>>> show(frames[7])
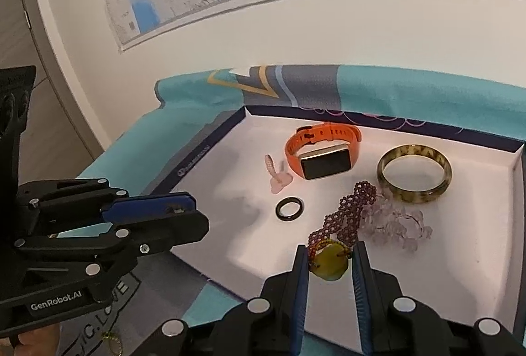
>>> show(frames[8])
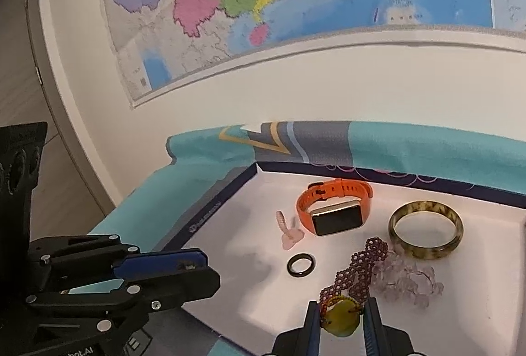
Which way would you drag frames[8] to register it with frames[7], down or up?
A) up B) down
A)

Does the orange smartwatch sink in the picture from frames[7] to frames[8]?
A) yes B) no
A)

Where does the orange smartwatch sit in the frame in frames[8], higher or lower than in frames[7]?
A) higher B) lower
B)

